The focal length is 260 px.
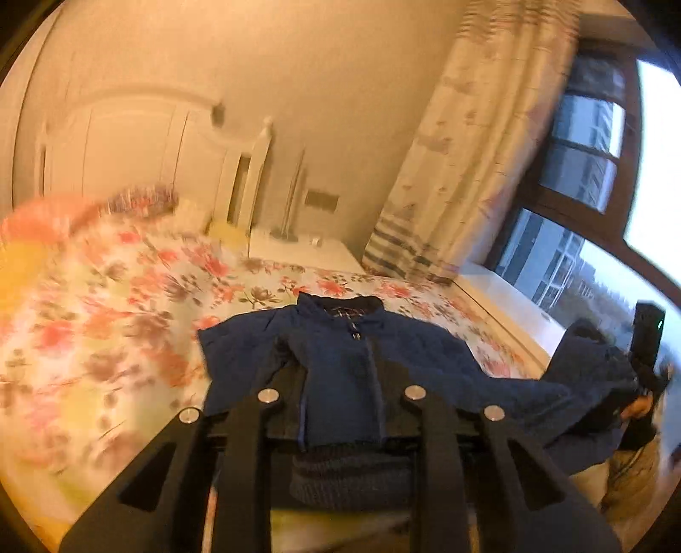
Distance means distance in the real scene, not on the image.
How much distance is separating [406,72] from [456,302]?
1.214 meters

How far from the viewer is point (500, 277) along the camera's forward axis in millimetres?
1083

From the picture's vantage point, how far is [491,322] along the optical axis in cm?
73.8

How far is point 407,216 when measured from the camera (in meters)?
1.164

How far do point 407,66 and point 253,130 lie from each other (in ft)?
2.927

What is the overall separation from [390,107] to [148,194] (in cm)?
123.8

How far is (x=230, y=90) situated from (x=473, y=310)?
4.561ft

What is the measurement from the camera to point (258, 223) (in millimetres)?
1299

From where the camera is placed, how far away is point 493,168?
70.2 centimetres

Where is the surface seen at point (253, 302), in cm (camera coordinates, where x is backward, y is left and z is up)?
(-50.7, 17.6, -4.8)

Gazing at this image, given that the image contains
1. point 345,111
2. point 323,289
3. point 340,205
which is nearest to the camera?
point 323,289

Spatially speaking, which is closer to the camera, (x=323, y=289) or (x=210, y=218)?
(x=323, y=289)

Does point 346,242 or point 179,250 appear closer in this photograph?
point 179,250

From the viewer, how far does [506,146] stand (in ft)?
2.152

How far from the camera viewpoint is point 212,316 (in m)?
0.427

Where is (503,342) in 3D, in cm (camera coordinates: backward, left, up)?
(-66.3, -49.4, -19.3)

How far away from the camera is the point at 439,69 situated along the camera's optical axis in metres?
1.057

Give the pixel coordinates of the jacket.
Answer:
(340, 374)
